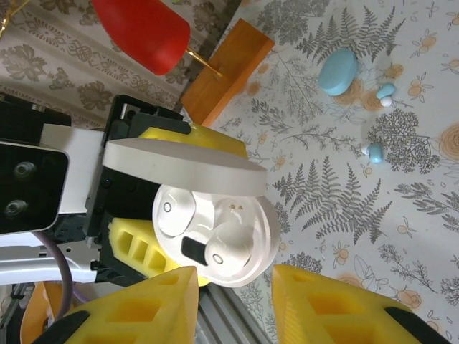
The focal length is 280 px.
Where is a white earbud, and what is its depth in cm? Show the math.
Position in the image: (230, 246)
Edges: (217, 273), (241, 225)
Size in the image = sqrt((241 - 217)^2 + (273 - 225)^2) = 54 px
Actual size: about 2.0 cm
Depth = focal length * actual size / size in the image = 280 * 2.0 / 54 = 10.4 cm
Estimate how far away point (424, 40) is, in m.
0.321
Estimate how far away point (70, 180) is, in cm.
16.0
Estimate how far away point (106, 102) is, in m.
0.630
